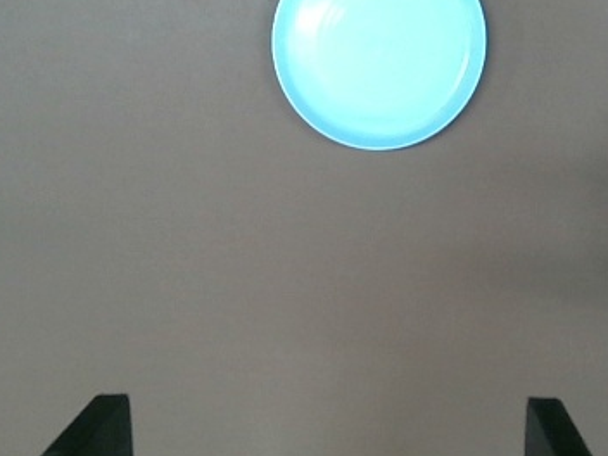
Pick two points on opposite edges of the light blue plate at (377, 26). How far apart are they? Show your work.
Actual size ≈ 18.3 cm
Edges: (273, 41), (484, 41)
Size in the image = 484 - 273 = 211 px
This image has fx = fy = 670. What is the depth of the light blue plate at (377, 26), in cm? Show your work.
Distance from the camera = focal length × actual size / size in the image = 670 × 18.3 / 211 = 58.1 cm
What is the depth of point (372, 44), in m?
0.590
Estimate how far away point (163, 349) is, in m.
0.655
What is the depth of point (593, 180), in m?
0.607
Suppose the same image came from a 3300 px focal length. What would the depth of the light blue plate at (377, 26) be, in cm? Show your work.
Distance from the camera = focal length × actual size / size in the image = 3300 × 18.3 / 211 = 286.2 cm
